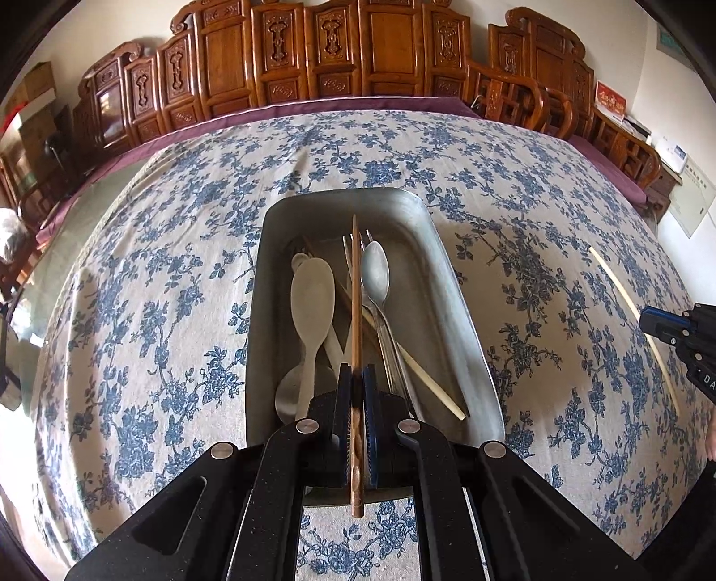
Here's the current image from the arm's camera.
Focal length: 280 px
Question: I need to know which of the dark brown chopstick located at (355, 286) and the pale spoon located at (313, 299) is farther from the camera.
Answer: pale spoon

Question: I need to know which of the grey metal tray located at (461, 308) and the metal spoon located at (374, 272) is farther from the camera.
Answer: metal spoon

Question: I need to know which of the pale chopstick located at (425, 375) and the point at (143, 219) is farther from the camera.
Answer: point at (143, 219)

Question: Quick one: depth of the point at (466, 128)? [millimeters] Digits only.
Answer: 431

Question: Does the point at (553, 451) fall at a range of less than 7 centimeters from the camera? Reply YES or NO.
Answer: NO

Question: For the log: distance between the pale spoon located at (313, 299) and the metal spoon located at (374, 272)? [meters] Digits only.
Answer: 0.046

